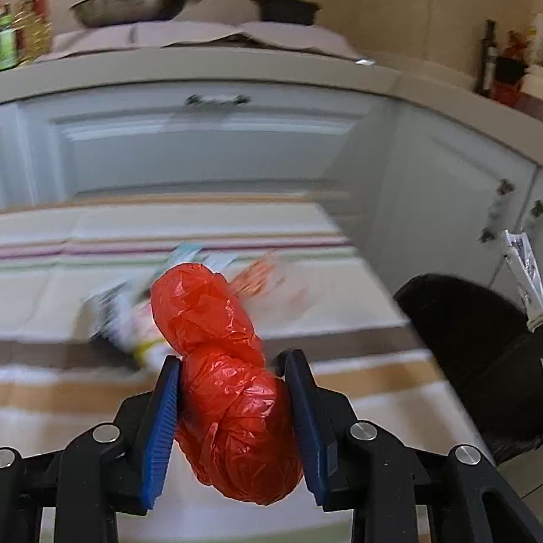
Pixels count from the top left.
width (the red plastic bag at (x=236, y=438)) - 29 mm
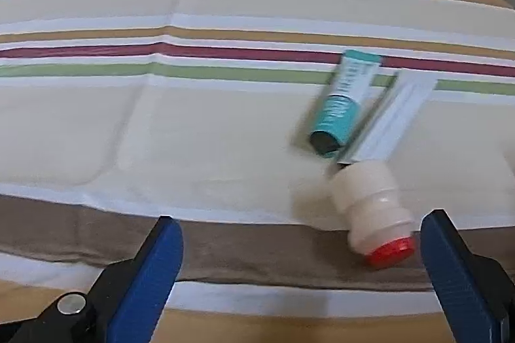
width (the small white bottle at (x=366, y=195)) - 21 mm
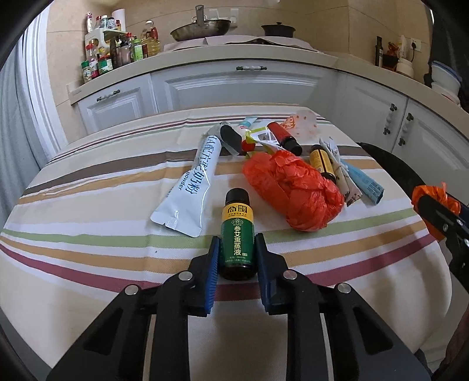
width (the bottle at (x=236, y=265)) - 22 mm
